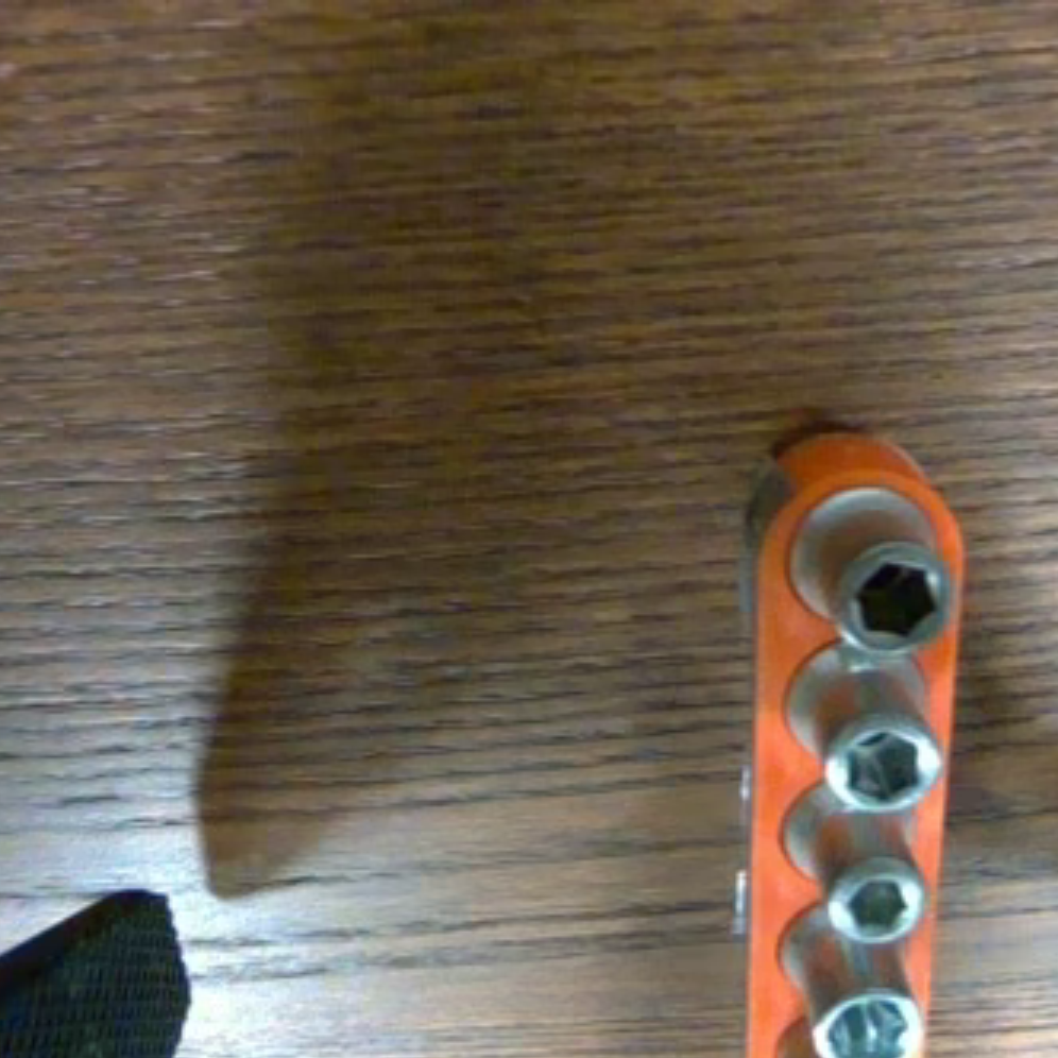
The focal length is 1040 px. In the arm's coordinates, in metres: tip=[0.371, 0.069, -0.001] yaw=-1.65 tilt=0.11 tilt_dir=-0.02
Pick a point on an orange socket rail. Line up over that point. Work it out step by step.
Orange socket rail: pixel (772, 763)
Going straight down, the gripper lands at: (670, 879)
Offset right in the picture ~ 0.008 m
Offset up in the picture ~ 0.021 m
Picture right, in the arm's axes = (cos(yaw), sin(yaw)) = (cos(-1.65), sin(-1.65)) = (-0.079, -0.997)
Picture up, in the arm's axes = (-sin(yaw), cos(yaw)) = (0.997, -0.079)
Move = offset right * picture right + offset up * picture up = 0.008 * (-0.079, -0.997) + 0.021 * (0.997, -0.079) = (0.020, -0.010) m
New position = tip + move = (0.371, 0.069) + (0.020, -0.010) = (0.391, 0.059) m
Distance to move = sqrt(0.020**2 + (-0.010)**2) = 0.022 m
Lined up before moving (within 0.02 m)? 0.022 >= 0.02, so no
